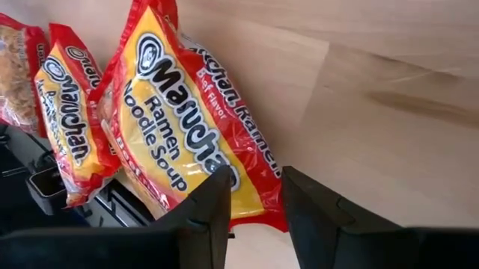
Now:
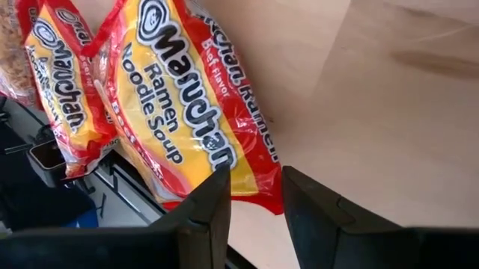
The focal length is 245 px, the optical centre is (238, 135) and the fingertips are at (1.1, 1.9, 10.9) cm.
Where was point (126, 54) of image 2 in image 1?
[127, 91]
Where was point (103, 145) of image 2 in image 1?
[106, 176]
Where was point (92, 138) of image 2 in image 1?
[96, 171]
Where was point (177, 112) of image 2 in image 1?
[178, 139]
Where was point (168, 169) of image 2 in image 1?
[174, 198]
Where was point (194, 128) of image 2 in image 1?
[196, 153]
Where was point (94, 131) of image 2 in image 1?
[98, 164]
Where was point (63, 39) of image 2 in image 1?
[71, 74]
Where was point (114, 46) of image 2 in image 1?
[117, 86]
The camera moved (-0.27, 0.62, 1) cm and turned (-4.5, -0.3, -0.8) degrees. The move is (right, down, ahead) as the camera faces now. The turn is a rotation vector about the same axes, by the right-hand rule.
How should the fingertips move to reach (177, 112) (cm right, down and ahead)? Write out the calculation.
Match in image 1: (178, 139)
Lens distortion: small
With the camera's turn undone = (178, 139) rotated by (4.5, 0.3, 0.8) degrees = (179, 119)
Parallax in y = 119 - 112 = 7 px, too small to triangulate
Depth by eye: about 11.5 cm
Right of the camera = (x - centre x) * depth / focal length = (177 - 238) * 11.5 / 245 = -2.9 cm
Down from the camera = (y - centre y) * depth / focal length = (112 - 135) * 11.5 / 245 = -1.1 cm
Offset = (right, down, depth) - fingertips = (-2.9, -1.1, 11.5) - (1.1, 1.9, 10.9) = (-4.0, -3.0, 0.6) cm
Would the fingertips close on that exact spot? no
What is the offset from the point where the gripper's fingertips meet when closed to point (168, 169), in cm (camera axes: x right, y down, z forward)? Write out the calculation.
Match in image 1: (174, 198)
Lens distortion: small
With the camera's turn undone = (174, 198) rotated by (4.5, 0.3, 0.8) degrees = (176, 177)
Parallax in x = 176 - 168 = 8 px, too small to triangulate
Depth by eye: about 12.2 cm
Right of the camera = (x - centre x) * depth / focal length = (168 - 238) * 12.2 / 245 = -3.5 cm
Down from the camera = (y - centre y) * depth / focal length = (169 - 135) * 12.2 / 245 = 1.7 cm
Offset = (right, down, depth) - fingertips = (-3.5, 1.7, 12.2) - (1.1, 1.9, 10.9) = (-4.6, -0.2, 1.3) cm
Would the fingertips close on that exact spot? maybe
